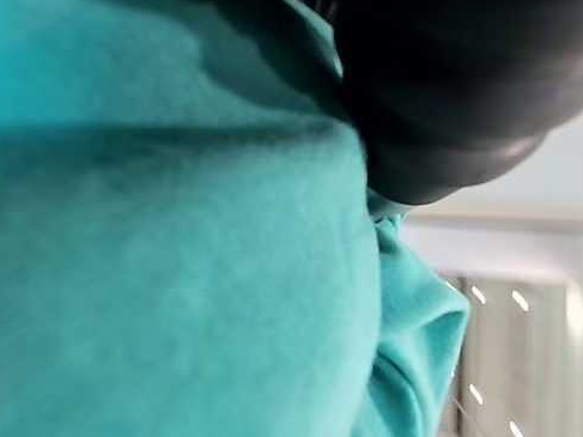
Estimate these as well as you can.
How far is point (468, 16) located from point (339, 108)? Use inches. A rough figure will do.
Approximately 1 in
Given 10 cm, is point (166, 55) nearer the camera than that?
Yes
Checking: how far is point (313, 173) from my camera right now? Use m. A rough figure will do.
Approximately 0.06 m
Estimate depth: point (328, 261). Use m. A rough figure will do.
Approximately 0.06 m
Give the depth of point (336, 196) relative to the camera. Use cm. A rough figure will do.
Approximately 7 cm
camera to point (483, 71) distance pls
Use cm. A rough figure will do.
Approximately 6 cm
